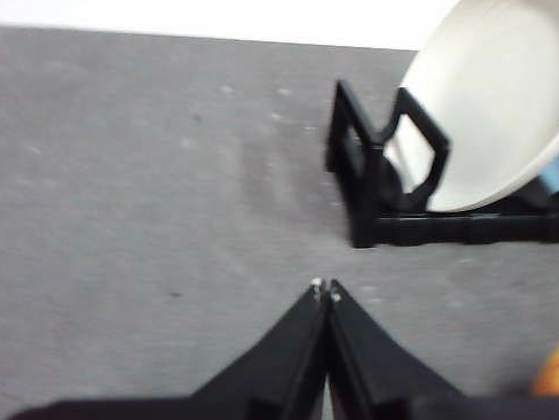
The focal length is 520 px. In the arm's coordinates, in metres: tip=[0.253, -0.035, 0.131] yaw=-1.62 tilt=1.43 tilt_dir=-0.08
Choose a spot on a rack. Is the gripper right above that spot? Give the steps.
Rack: pixel (384, 215)
Where the gripper would land: below the picture
Offset right in the picture ≈ 0.056 m
Offset up in the picture ≈ 0.208 m
Picture right, in the arm's axes = (cos(yaw), sin(yaw)) = (cos(-1.62), sin(-1.62)) = (-0.049, -0.999)
Picture up, in the arm's axes = (-sin(yaw), cos(yaw)) = (0.999, -0.049)
Move = offset right · picture right + offset up · picture up = 0.056 · (-0.049, -0.999) + 0.208 · (0.999, -0.049) = (0.205, -0.066) m
Goal = tip + move = (0.253, -0.035) + (0.205, -0.066) = (0.458, -0.101) m
Length of the move = √(0.205² + (-0.066)²) = 0.215 m
Lined up (within 0.02 m)? 0.215 ≥ 0.02, so no
